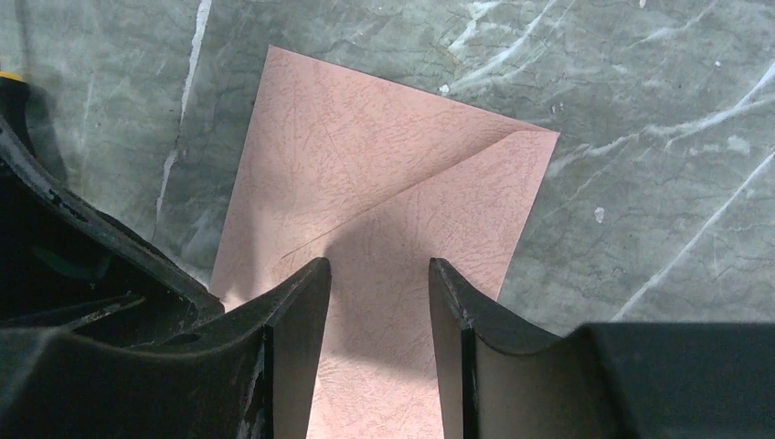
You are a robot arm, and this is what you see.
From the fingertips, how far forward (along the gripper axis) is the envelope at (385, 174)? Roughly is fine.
3 cm
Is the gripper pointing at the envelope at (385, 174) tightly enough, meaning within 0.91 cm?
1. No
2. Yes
1
